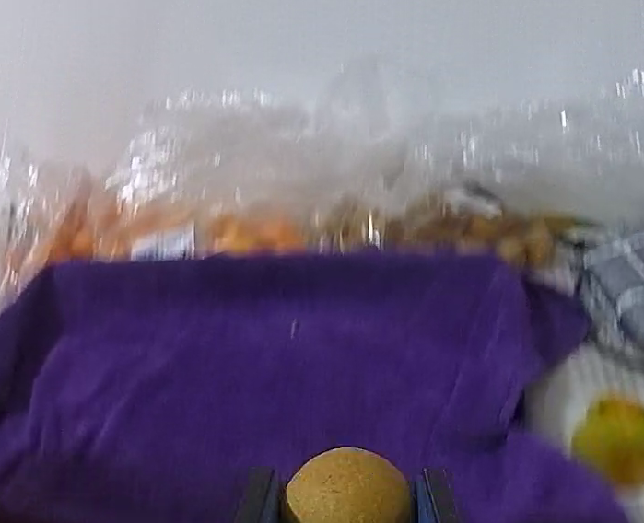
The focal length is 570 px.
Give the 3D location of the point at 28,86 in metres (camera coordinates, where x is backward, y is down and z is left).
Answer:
(-0.470, -0.174, 0.277)

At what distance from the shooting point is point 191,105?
1.376 ft

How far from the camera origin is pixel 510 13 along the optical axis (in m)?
0.38

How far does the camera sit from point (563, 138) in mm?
306

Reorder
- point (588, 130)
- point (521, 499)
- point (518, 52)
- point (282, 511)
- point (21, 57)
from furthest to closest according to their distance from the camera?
point (21, 57) > point (518, 52) > point (588, 130) > point (521, 499) > point (282, 511)

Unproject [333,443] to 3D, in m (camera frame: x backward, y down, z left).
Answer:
(-0.260, 0.086, -0.005)

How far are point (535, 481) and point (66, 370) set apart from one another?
0.937ft

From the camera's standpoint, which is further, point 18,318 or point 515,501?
point 18,318

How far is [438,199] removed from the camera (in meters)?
0.38

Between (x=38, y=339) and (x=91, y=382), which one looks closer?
(x=91, y=382)

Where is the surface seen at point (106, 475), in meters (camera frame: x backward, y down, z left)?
(-0.258, 0.105, 0.111)

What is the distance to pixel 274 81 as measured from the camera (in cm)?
42.4

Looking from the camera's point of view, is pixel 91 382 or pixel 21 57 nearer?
pixel 91 382

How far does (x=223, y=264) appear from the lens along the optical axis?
1.199 ft

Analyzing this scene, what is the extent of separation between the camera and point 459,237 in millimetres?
370

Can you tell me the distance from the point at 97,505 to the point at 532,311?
25.6 cm

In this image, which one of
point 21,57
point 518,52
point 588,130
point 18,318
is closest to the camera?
point 588,130

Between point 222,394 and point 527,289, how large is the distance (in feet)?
0.61

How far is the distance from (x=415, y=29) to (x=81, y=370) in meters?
0.34

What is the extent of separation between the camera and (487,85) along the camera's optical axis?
0.41 m

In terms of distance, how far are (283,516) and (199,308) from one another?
27.1 cm

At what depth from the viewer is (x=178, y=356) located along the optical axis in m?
0.33

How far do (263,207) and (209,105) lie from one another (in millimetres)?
92
